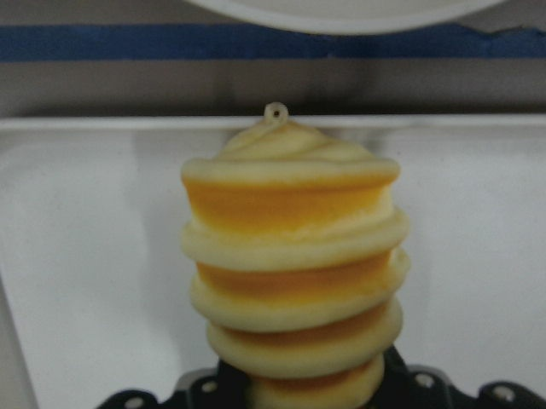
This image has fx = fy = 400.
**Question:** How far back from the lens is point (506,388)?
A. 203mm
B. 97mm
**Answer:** B

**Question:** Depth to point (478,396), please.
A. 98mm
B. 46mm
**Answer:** A

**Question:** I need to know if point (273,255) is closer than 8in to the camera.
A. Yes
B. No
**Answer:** A

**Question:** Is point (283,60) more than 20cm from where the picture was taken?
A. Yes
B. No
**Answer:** B

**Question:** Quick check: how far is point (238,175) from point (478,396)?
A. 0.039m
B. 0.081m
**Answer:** B

